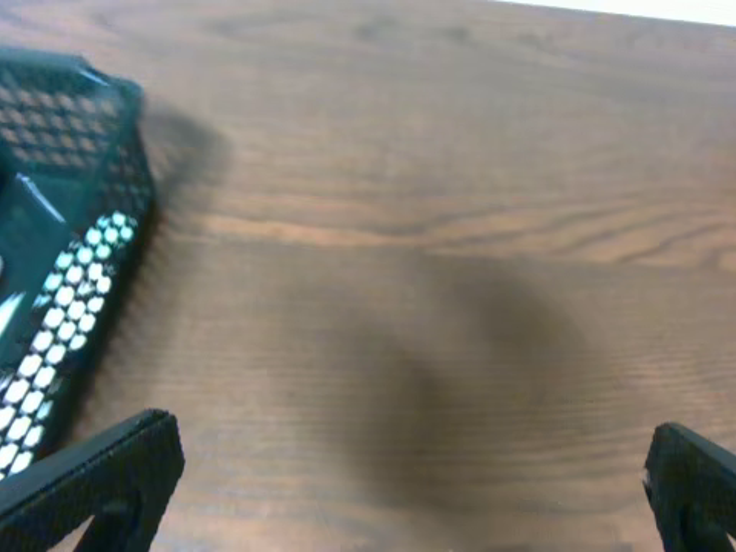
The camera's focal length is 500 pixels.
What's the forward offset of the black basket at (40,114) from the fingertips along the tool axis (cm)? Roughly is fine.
The remaining forward travel before the fingers are even with the black basket at (40,114) is 24 cm.
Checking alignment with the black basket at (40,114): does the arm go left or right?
To center on the black basket at (40,114), the arm must translate left.
